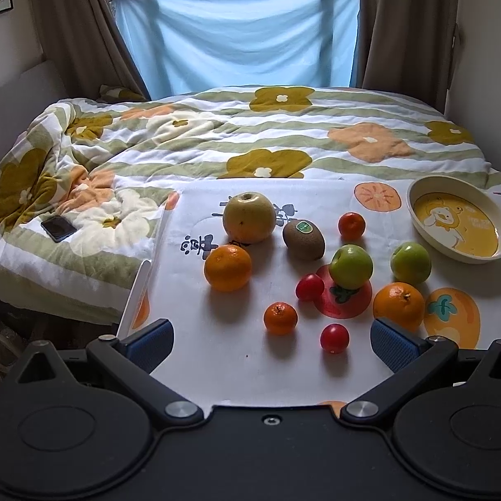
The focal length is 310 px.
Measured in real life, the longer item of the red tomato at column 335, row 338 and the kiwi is the kiwi.
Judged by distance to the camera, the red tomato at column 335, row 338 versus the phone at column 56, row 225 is closer.
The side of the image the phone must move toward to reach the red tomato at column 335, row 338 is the right.
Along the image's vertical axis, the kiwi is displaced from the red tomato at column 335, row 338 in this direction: up.
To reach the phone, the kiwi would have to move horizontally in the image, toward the left.
